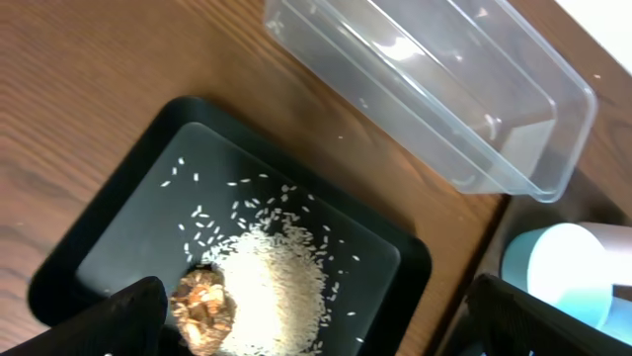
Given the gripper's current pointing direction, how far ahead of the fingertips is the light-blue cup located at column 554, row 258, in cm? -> 22.1 centimeters.
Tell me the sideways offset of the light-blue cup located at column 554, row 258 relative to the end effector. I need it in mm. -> Something like 276 millimeters right.
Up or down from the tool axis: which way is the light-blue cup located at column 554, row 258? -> It's down in the gripper's frame.
